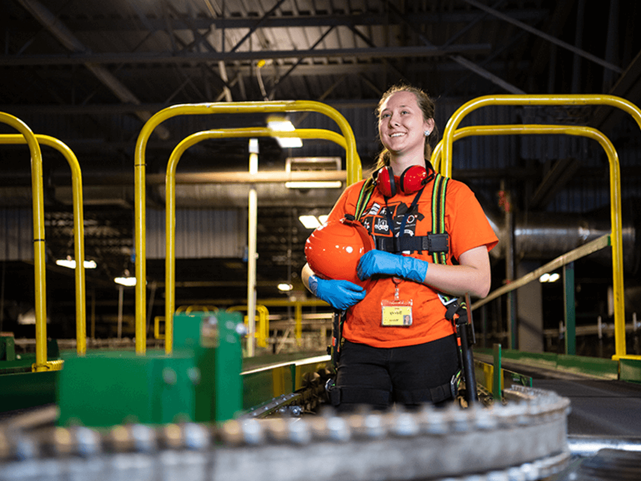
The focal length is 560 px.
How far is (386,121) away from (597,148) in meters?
9.67

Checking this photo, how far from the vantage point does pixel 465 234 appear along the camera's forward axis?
5.43ft

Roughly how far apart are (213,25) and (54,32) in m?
2.22

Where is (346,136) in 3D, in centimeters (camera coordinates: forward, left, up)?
(340, -16, 63)

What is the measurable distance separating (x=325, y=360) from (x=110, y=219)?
41.2 ft

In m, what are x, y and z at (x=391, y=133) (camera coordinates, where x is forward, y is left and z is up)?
(1.83, -0.23, 0.35)

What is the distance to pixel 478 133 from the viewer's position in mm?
3972

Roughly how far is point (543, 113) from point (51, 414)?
8.32 meters

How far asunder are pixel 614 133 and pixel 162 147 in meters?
8.99

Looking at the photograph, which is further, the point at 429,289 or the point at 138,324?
the point at 138,324

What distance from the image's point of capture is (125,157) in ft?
40.7

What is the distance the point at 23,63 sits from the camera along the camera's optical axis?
8095mm

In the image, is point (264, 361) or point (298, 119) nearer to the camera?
point (264, 361)

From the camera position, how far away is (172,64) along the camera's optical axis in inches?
394

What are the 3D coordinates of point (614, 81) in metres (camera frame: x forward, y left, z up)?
(6.71, -3.55, 1.92)

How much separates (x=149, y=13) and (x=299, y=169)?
3827 mm

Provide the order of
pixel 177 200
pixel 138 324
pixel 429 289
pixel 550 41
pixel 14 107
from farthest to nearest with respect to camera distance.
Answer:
pixel 177 200
pixel 14 107
pixel 550 41
pixel 138 324
pixel 429 289

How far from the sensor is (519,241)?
37.0 ft

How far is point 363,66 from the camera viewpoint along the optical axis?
9871mm

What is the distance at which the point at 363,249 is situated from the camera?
1.67 m

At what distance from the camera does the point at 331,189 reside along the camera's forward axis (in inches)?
456

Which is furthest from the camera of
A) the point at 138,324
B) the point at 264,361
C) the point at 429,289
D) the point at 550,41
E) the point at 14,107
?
the point at 14,107

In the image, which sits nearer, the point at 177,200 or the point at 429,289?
the point at 429,289
